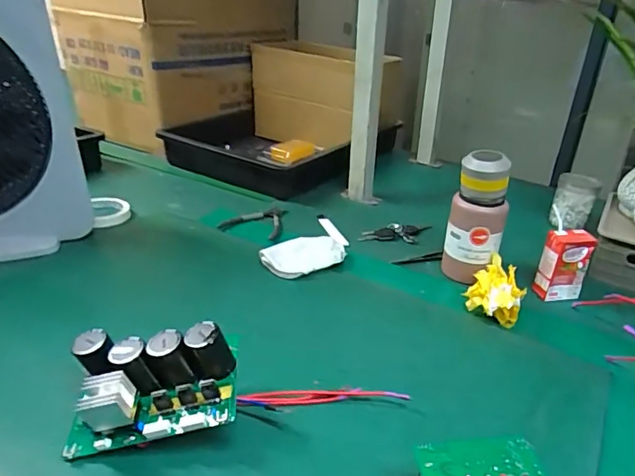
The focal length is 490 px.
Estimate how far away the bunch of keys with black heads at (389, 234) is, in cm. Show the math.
Edges: (358, 239), (430, 227)
True size ≈ 14.0 cm
Size in the image = √((430 - 358)² + (239 - 227)²) = 73 px
Distance from the camera = focal length × true size / size in the image = 490 × 14.0 / 73 = 94.0 cm
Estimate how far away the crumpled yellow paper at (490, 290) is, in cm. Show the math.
Edges: (501, 257), (468, 311)
True size ≈ 9.5 cm
Size in the image = √((501 - 468)² + (311 - 257)²) = 63 px
Distance from the camera = focal length × true size / size in the image = 490 × 9.5 / 63 = 73.9 cm
